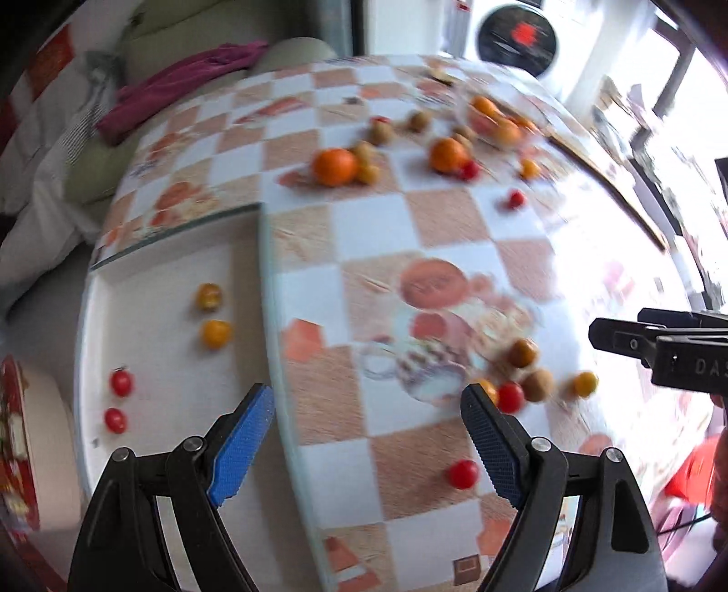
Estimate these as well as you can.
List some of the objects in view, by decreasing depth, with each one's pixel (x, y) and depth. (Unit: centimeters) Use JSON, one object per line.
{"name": "yellow cherry tomato", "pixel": [530, 170], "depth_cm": 23.6}
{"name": "clear glass bowl", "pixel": [507, 130], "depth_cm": 23.3}
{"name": "red cherry tomato", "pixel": [471, 170], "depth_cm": 22.9}
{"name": "red cherry tomato", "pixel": [517, 199], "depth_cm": 21.8}
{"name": "white tray", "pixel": [145, 383], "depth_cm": 17.2}
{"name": "yellow cherry tomato", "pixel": [215, 334], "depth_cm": 17.0}
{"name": "yellow cherry tomato", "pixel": [491, 390], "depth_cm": 16.3}
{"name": "yellow cherry tomato", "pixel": [585, 383], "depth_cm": 16.1}
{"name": "red cherry tomato", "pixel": [512, 397], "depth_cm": 15.8}
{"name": "red cherry tomato", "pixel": [463, 474], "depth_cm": 14.3}

